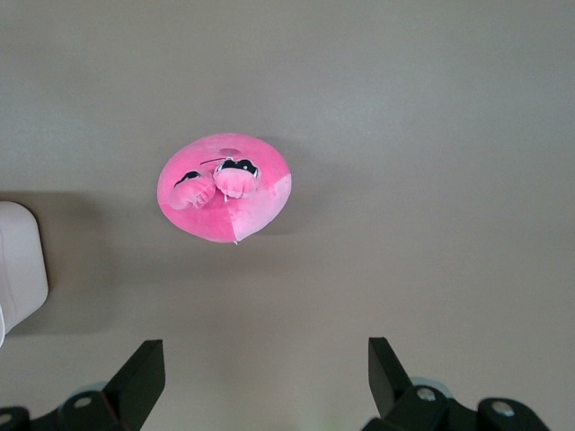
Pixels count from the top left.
Query: Please estimate how far the hot-pink plush toy lies ahead of the gripper tips along its pointing axis.
A. 23.8 centimeters
B. 10.9 centimeters
Result: A
Query: gripper to the hot-pink plush toy: go left or go right?
A. right
B. left
Result: B
Query: Looking at the wrist feed, should the fingers be moved up or down to point at the hot-pink plush toy?
A. down
B. up
Result: B
